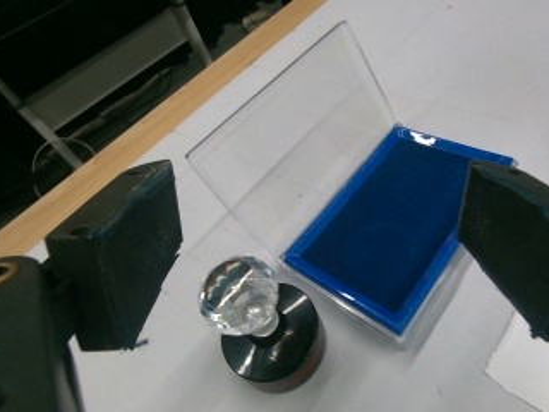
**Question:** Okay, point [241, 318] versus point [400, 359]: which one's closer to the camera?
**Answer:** point [241, 318]

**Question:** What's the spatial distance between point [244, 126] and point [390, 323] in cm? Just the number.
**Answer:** 13.1

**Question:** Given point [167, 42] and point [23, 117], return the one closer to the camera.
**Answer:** point [23, 117]

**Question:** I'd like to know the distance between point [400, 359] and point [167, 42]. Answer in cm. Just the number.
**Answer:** 181.5

